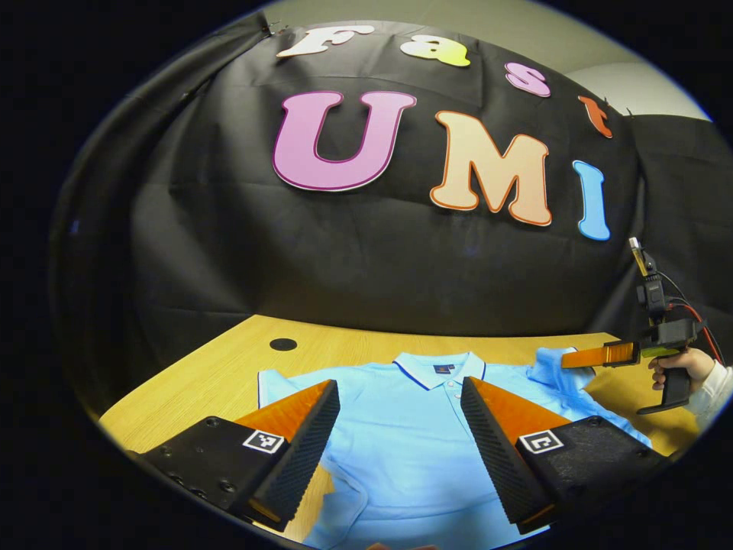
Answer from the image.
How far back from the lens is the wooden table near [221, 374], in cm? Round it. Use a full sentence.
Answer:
The wooden table near [221, 374] sits 29 centimeters from the camera.
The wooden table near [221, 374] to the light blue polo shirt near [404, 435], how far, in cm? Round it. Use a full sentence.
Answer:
In the real scene, the wooden table near [221, 374] and the light blue polo shirt near [404, 435] are separated by 27 centimeters, point to point.
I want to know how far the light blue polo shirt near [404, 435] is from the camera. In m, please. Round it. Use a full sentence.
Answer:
From where the picture was taken, the light blue polo shirt near [404, 435] is about 0.21 meters away.
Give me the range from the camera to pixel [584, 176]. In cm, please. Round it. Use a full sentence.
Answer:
The estimated depth of pixel [584, 176] from the camera is 45 centimeters.
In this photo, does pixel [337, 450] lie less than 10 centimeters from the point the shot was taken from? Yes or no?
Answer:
No
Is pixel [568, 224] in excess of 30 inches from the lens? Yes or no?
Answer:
No
